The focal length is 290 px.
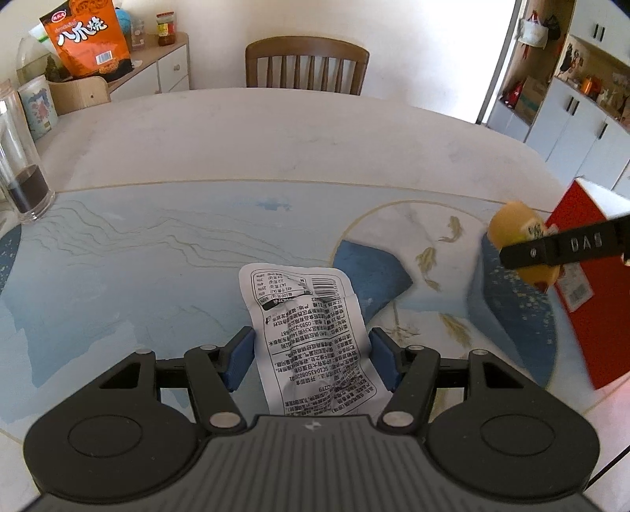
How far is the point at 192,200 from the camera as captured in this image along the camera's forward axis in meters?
0.278

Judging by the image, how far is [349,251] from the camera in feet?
0.844

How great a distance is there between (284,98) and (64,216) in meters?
0.397

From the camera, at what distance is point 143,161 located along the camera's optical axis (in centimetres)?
31.7

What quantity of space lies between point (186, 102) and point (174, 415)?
52.9 cm

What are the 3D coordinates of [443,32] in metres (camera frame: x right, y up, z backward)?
(0.524, 0.922, -0.821)

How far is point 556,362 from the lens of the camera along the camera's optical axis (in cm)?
20.1

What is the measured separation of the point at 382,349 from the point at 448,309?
0.137 m

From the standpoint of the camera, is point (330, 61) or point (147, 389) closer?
point (147, 389)

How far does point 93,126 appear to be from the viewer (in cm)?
38.4

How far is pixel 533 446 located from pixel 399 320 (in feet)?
0.593

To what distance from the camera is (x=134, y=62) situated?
533 millimetres

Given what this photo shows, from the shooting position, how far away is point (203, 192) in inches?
11.31

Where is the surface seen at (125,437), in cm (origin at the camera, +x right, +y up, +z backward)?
(-4.0, -3.8, -4.6)

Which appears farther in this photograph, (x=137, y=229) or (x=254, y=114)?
(x=254, y=114)

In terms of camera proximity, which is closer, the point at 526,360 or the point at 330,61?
the point at 526,360

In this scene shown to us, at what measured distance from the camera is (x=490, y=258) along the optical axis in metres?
0.274

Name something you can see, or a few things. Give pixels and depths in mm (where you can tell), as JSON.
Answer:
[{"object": "white snack packet", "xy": [307, 339], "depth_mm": 147}, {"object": "red box", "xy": [583, 276]}, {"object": "wooden chair", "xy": [307, 48], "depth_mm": 850}, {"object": "orange snack bag", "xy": [87, 43]}, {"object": "tall glass jar", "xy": [24, 173]}, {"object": "blue patterned mat", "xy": [118, 276], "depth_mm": 213}]
